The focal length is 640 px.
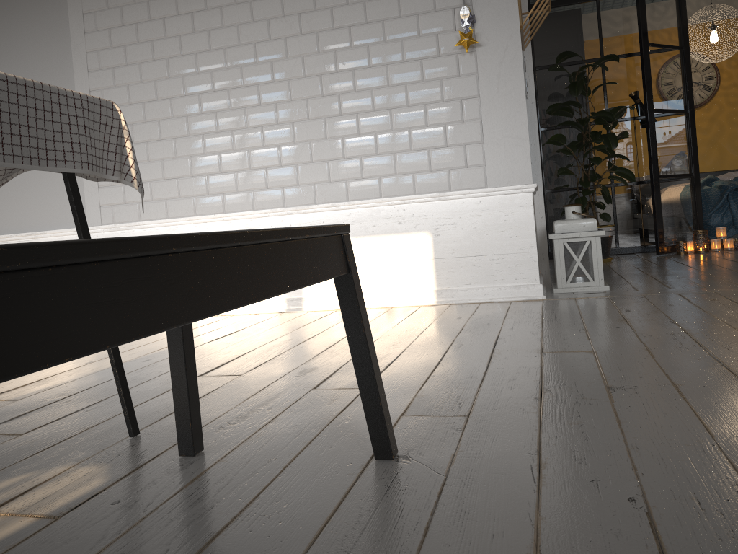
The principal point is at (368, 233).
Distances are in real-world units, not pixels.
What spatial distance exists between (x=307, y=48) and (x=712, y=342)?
8.31ft

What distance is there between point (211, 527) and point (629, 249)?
545 cm

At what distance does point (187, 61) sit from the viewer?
378cm

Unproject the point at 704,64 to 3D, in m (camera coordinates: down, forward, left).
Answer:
(-2.10, 7.93, -4.17)

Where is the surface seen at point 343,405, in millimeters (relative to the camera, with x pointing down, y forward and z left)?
(438, 1629, 65)

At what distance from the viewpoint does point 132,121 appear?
3.89 m

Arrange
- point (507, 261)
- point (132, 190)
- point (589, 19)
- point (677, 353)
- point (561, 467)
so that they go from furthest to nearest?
point (589, 19)
point (132, 190)
point (507, 261)
point (677, 353)
point (561, 467)

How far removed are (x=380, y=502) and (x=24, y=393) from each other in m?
1.55

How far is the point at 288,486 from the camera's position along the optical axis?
1136 mm

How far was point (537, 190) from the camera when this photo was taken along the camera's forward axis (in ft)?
12.4

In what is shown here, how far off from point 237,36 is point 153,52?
564 mm

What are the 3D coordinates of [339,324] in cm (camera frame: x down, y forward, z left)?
(43, 299, 14)

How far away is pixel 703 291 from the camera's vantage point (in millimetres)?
3061

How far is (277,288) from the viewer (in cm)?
86

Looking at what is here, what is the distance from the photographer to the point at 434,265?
3.45 meters

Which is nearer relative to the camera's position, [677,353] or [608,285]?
[677,353]

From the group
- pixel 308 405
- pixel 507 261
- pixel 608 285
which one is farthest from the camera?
pixel 608 285

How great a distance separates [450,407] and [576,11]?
5248 millimetres

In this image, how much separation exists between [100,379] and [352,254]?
1426 mm

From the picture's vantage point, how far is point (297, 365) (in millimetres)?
2166

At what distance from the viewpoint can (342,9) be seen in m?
3.51

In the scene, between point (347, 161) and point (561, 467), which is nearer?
point (561, 467)
